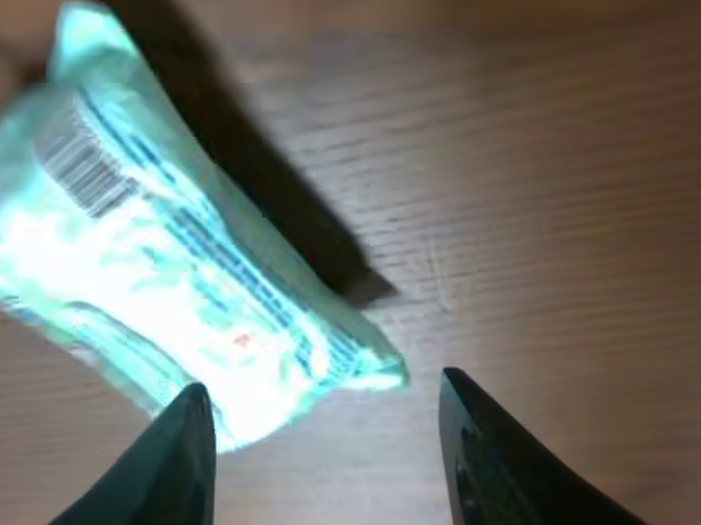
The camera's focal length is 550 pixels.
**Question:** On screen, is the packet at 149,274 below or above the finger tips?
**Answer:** above

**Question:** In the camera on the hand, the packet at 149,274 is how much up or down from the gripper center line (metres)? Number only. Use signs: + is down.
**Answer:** -0.005

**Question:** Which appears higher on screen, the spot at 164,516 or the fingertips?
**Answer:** the fingertips

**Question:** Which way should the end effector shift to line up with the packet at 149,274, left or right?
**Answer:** left

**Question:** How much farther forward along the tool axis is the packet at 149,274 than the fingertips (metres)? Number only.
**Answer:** 0.042

